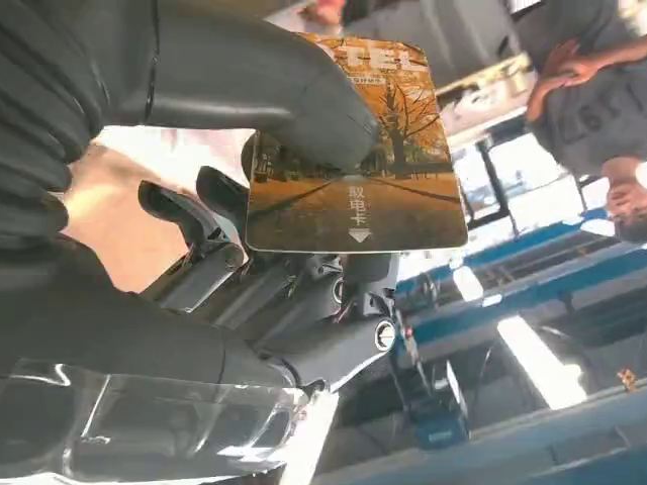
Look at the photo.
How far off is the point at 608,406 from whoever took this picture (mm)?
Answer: ~2003 mm
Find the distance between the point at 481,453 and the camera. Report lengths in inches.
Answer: ~86.4 in
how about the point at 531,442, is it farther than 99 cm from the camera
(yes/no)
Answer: Yes
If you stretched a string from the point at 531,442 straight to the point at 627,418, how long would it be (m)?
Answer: ~0.472 m
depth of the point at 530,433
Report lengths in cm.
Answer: ~212.1 cm
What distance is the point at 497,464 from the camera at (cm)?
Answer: ~218.8 cm
